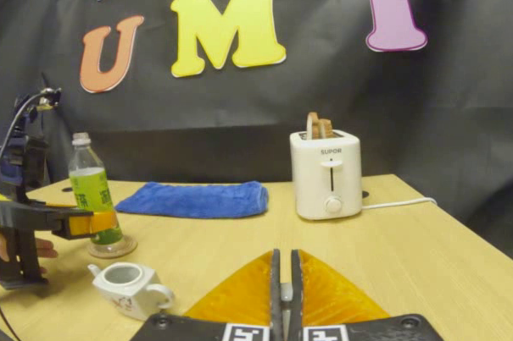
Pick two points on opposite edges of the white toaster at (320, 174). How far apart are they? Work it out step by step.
Real size ≈ 12.3 cm
Edge pixels: (292, 177), (360, 172)
Size in pixels = √((360 - 292)² + (177 - 172)²) = 68 px
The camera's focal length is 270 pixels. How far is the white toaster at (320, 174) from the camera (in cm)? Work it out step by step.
Distance from the camera = focal length × real size / size in pixels = 270 × 12.3 / 68 = 48.8 cm
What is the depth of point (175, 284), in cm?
27.0
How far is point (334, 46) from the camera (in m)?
0.640
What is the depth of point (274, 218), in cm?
50.3
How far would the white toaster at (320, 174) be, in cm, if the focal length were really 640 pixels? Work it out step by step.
Distance from the camera = focal length × real size / size in pixels = 640 × 12.3 / 68 = 115.8 cm
